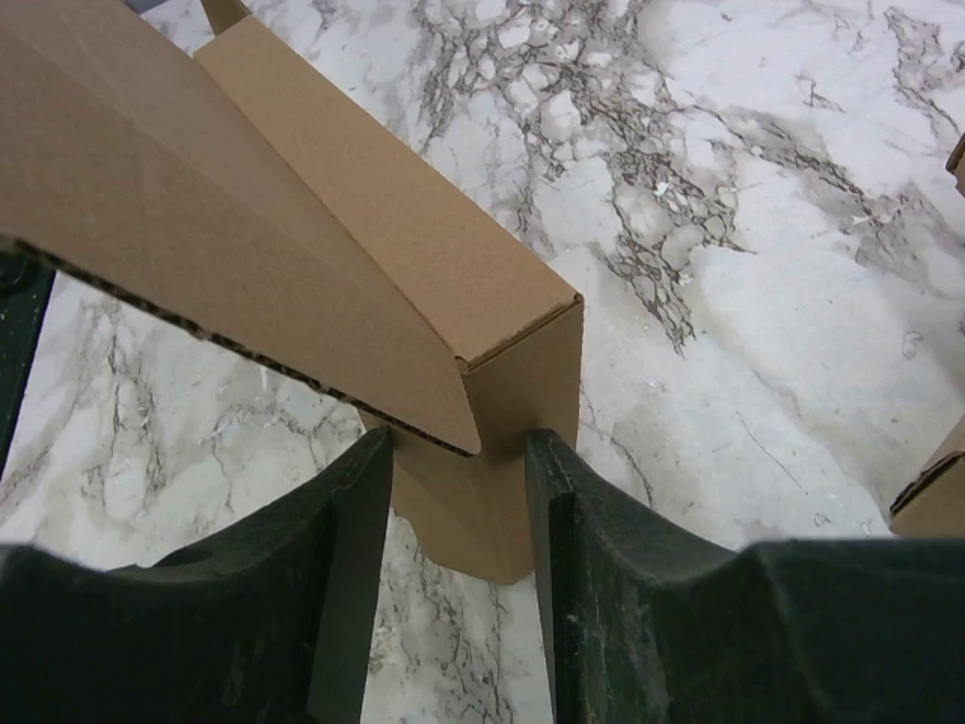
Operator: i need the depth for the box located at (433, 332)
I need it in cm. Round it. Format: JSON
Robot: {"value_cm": 12}
